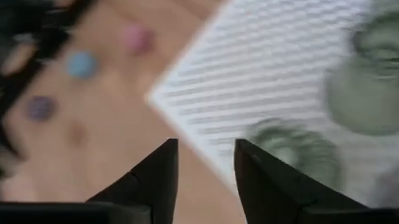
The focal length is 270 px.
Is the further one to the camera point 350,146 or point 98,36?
point 98,36

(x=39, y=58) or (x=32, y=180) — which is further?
(x=39, y=58)

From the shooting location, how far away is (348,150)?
0.740 feet

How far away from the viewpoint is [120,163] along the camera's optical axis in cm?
51.0

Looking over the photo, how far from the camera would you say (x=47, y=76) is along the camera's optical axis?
702mm

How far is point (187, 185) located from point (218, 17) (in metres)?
0.27

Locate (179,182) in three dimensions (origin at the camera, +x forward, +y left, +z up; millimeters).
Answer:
(449, 34, -117)

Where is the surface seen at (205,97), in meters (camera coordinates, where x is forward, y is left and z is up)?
(0.296, -0.007, 0.016)

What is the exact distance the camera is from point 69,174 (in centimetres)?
55.9

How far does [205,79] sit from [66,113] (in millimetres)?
458

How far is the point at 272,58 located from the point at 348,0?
0.281 ft

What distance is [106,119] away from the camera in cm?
56.0

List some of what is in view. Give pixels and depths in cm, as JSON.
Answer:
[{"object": "olive holders", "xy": [378, 93], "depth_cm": 22.5}]

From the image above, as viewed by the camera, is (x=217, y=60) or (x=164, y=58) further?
(x=164, y=58)

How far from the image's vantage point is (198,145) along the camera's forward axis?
279mm

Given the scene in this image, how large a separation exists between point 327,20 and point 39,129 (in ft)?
2.18

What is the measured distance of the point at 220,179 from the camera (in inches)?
16.60

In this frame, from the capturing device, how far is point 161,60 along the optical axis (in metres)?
0.54
